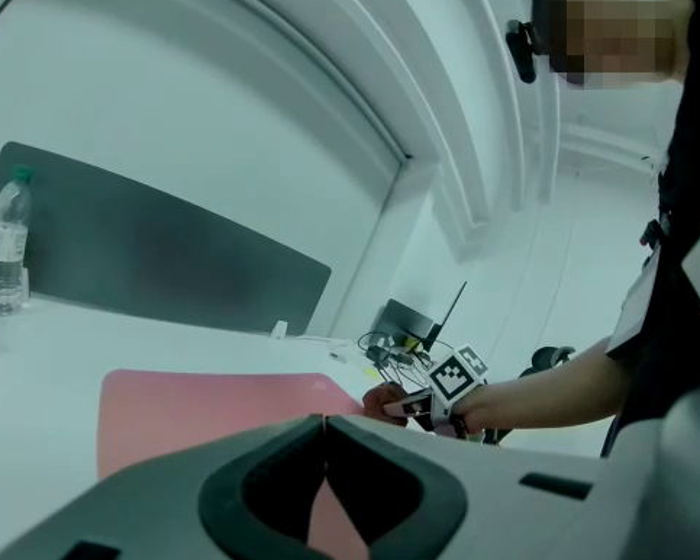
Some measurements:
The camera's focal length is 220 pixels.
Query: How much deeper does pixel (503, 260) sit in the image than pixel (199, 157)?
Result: 123cm
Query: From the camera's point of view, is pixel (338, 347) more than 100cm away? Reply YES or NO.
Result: NO
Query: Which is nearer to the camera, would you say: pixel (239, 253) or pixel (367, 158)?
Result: pixel (239, 253)
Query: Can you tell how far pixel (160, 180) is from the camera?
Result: 46cm
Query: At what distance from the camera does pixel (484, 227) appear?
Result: 190cm
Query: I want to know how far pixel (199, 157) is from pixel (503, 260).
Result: 216cm
